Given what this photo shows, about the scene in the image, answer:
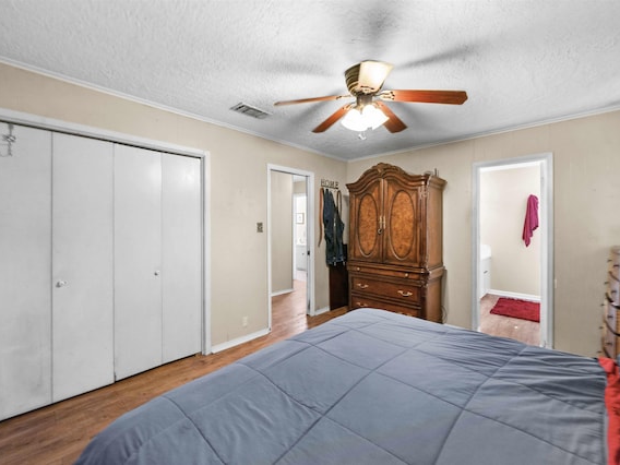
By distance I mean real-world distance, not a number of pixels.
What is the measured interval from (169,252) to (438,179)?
3.10m

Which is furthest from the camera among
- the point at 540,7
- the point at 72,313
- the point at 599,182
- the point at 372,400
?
the point at 599,182

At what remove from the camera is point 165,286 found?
8.81ft

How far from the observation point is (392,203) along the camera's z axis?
346 cm

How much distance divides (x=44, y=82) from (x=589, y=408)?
348 cm

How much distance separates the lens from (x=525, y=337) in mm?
3370

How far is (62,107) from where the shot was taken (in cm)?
210

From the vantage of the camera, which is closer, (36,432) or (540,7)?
(540,7)

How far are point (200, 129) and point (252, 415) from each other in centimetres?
269

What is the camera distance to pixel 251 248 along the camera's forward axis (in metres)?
3.35

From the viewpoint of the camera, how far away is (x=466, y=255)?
3482 mm

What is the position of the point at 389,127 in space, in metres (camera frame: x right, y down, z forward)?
(0.62, -0.82, 2.22)

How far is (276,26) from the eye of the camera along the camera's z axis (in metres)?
1.56

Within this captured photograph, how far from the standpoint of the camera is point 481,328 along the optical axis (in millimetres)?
3682

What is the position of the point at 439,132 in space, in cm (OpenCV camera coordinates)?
(149, -115, 329)

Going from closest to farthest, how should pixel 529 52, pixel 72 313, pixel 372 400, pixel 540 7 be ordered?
pixel 372 400 → pixel 540 7 → pixel 529 52 → pixel 72 313

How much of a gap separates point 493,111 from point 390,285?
6.82 feet

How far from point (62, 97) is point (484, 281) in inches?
237

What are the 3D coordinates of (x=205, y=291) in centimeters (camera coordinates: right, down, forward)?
(-107, 61, 291)

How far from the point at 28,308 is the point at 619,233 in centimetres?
486

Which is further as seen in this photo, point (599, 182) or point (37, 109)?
point (599, 182)

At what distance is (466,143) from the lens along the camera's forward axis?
11.4 feet

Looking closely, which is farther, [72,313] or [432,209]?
[432,209]
